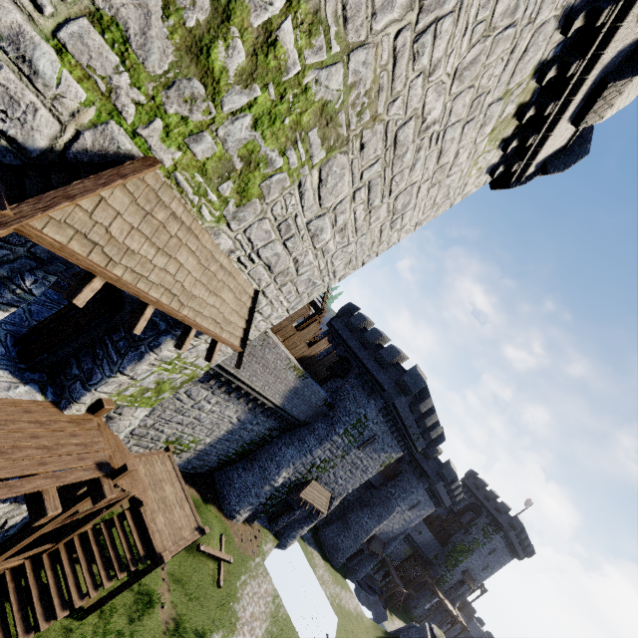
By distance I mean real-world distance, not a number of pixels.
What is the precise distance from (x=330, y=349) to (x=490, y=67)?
2426 cm

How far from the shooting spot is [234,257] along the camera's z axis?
255 inches

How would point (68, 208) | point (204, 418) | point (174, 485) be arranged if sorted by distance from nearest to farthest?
1. point (68, 208)
2. point (174, 485)
3. point (204, 418)

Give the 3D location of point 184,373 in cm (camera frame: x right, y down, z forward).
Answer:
(-397, 161, 944)

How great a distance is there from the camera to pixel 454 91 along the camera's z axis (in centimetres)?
617

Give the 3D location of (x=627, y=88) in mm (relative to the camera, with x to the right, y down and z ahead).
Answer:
(8040, -6014, 8312)

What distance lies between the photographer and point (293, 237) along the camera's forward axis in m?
7.06

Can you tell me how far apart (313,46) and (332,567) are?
44054 mm

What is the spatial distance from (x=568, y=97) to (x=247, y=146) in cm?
876

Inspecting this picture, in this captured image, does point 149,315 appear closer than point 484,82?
Yes

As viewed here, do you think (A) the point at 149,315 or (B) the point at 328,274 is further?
(B) the point at 328,274

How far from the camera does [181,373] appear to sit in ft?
30.6

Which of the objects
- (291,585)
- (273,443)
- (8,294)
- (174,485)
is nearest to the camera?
(8,294)

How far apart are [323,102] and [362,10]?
1093 mm

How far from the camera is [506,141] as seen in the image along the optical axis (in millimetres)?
9086

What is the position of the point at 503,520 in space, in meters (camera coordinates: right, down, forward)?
(30.51, 33.30, 52.62)

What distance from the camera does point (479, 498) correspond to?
56.8 m

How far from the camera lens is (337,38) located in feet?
13.5

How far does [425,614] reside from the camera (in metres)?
51.6

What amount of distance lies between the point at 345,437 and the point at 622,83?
74.6 feet

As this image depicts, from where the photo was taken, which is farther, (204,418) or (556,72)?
(204,418)

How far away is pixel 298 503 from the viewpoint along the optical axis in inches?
1076

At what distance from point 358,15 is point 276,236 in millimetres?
3667
